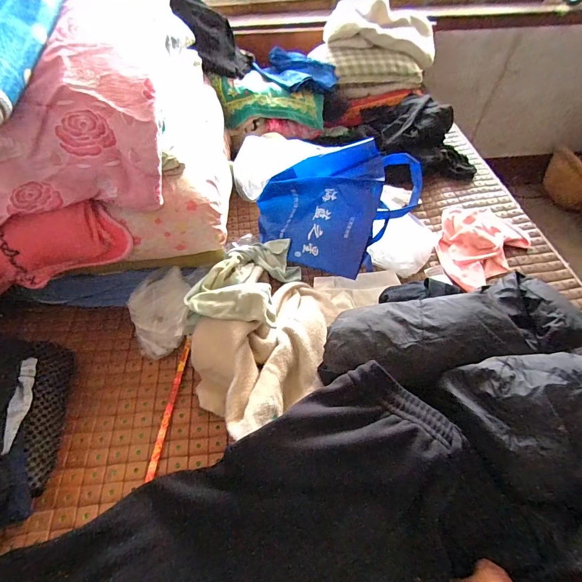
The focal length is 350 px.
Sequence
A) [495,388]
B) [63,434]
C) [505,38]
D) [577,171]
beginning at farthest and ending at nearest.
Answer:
1. [577,171]
2. [505,38]
3. [63,434]
4. [495,388]

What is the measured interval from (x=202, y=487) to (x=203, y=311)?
33.2cm

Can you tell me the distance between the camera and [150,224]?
751mm

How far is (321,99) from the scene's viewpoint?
131.9 centimetres

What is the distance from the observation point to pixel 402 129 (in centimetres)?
118.3

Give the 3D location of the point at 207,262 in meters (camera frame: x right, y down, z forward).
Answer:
(-0.221, -0.076, 0.926)

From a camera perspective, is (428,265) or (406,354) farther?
(428,265)

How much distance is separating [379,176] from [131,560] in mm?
914

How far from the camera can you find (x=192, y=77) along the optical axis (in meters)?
1.10

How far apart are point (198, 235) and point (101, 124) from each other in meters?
0.27

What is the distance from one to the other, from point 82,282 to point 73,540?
0.58 metres

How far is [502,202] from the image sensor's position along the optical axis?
3.607 feet

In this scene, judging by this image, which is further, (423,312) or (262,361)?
(262,361)

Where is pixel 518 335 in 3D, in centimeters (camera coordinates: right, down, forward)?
(39.3, 7.6, 60.2)

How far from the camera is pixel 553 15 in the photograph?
1.54 meters

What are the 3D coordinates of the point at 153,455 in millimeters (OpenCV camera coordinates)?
(-262, 313, 662)

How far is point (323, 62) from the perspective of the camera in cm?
137.3

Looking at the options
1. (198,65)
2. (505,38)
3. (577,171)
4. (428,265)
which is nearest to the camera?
(428,265)

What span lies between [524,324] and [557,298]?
72 millimetres

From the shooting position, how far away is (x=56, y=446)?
653 millimetres

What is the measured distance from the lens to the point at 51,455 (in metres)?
0.63

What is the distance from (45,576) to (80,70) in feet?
2.62

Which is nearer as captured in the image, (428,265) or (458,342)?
(458,342)
